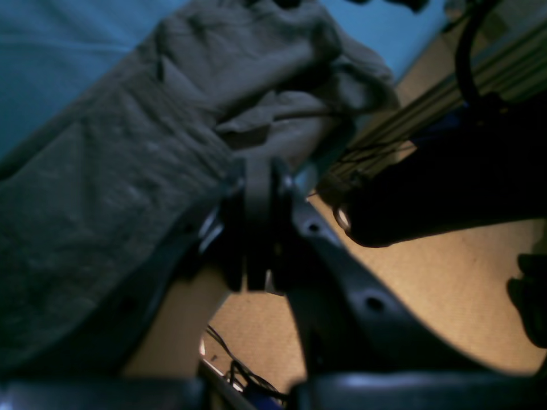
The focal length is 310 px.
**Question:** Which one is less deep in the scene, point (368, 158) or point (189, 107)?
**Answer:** Point (189, 107).

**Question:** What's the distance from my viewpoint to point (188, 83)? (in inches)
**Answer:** 9.9 in.

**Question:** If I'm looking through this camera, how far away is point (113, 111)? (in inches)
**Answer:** 8.6 in.

